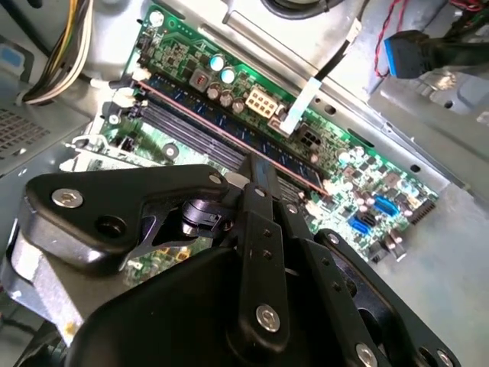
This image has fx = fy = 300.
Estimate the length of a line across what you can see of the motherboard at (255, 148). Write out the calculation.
Actual span ≈ 23.7 cm
Edge pixels: (126, 69), (402, 238)
Apparent span = √((402 - 126)² + (238 - 69)²) = 324 px
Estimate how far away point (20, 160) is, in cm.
15.4
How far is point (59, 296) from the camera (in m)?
0.062
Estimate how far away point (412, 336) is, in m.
0.082
